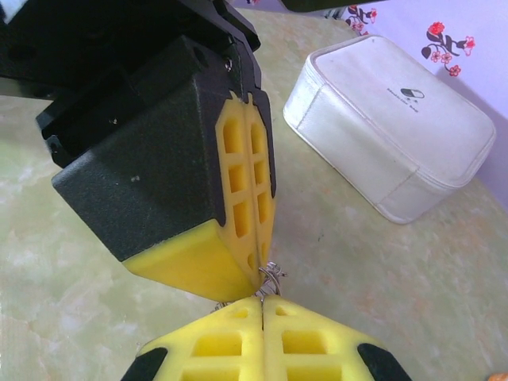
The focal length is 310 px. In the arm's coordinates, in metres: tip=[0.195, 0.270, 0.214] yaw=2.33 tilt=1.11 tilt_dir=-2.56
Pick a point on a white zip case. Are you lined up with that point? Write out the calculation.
White zip case: pixel (397, 127)
Going straight down, the gripper lands: below the image
Offset right in the image ≈ 0.217 m
Offset up in the image ≈ 0.263 m
Image right, in the arm's axes = (cos(yaw), sin(yaw)) = (cos(2.33), sin(2.33)) = (-0.688, 0.725)
Image up, in the arm's axes = (-sin(yaw), cos(yaw)) = (-0.725, -0.688)
Move = offset right * image right + offset up * image up = 0.217 * (-0.688, 0.725) + 0.263 * (-0.725, -0.688) = (-0.340, -0.024) m
New position = tip + move = (0.195, 0.270) + (-0.340, -0.024) = (-0.145, 0.246) m
Length of the move = sqrt((-0.340)^2 + (-0.024)^2) = 0.341 m
Lined up (within 0.02 m)? 0.341 >= 0.02, so no
